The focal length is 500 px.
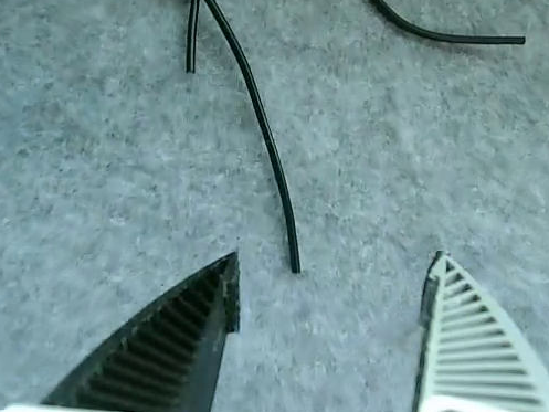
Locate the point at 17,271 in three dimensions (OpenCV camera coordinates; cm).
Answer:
(-10.0, 2.5, 19.5)

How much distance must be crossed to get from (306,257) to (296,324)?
2.8cm

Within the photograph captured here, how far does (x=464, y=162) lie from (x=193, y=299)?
0.523 feet

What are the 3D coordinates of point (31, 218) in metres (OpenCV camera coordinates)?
(-0.096, 0.005, 0.196)

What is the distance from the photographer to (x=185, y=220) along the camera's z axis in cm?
20.6

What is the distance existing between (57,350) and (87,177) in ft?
0.23

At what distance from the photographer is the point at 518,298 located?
0.749 ft

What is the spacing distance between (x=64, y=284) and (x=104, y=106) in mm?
73

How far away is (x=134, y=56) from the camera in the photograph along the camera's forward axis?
20.3 cm

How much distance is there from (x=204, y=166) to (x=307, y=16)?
7.9cm

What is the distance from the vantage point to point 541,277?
0.758 ft

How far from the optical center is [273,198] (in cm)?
21.2

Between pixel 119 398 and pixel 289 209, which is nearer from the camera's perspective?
pixel 119 398

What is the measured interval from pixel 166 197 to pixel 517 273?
0.526 feet

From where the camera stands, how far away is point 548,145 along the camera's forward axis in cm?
23.4

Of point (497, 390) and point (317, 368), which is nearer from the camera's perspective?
point (497, 390)

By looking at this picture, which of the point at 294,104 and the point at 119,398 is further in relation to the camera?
the point at 294,104

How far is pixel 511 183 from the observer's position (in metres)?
0.23

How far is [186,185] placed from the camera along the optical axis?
20.6 cm

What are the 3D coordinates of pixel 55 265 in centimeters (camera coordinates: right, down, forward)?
(-8.6, 2.4, 19.7)

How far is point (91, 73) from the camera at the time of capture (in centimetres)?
20.0
